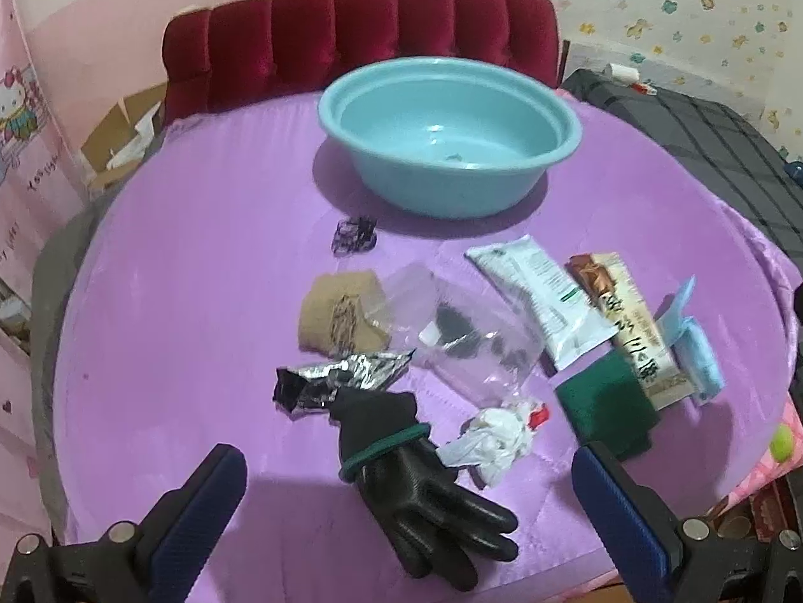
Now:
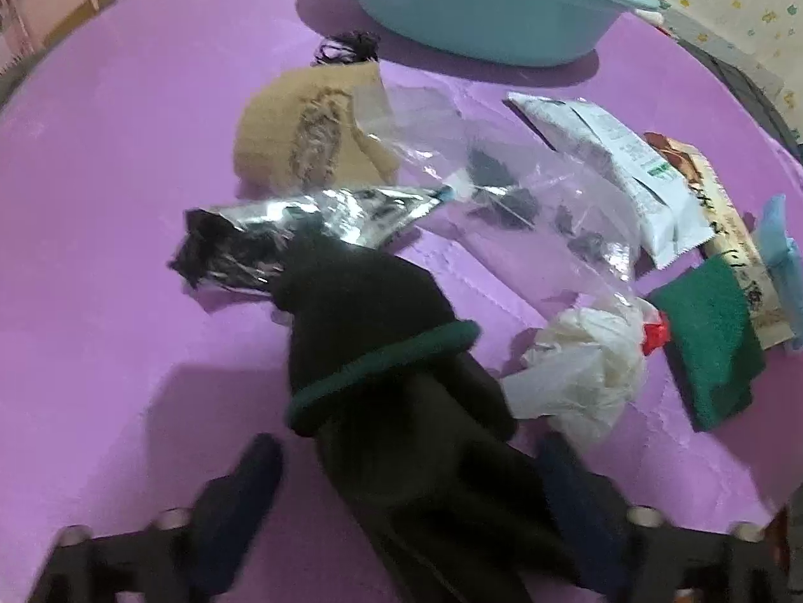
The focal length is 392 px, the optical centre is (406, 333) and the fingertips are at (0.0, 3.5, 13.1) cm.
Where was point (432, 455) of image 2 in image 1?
[410, 486]
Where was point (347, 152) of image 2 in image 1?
[361, 329]
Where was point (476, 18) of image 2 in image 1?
[439, 199]
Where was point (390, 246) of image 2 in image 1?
[391, 377]
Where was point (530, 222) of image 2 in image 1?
[474, 352]
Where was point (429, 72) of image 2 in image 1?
[413, 238]
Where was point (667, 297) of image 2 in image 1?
[568, 386]
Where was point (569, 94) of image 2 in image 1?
[515, 233]
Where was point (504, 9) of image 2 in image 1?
[456, 192]
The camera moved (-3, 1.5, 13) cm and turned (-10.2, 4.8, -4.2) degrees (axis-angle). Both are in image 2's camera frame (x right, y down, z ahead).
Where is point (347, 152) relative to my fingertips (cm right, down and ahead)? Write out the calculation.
Match in image 1: (361, 329)
Lens distortion: too large to triangulate
Depth by eye ≈ 13.9 cm
Right of the camera ≈ -2.3 cm
Down from the camera ≈ -7.0 cm
From the fingertips = (right, down, depth) − fingertips = (-2.3, -7.0, 13.9) − (0.0, 3.5, 13.1) = (-2.3, -10.5, 0.8) cm
Is that point where the fingertips would close? no
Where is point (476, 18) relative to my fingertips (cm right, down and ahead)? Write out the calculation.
Match in image 1: (439, 199)
Lens distortion: too large to triangulate
Depth by eye ≈ 17.9 cm
Right of the camera ≈ 4.3 cm
Down from the camera ≈ -19.2 cm
From the fingertips = (right, down, depth) − fingertips = (4.3, -19.2, 17.9) − (0.0, 3.5, 13.1) = (4.3, -22.7, 4.8) cm
Is that point where the fingertips would close? no
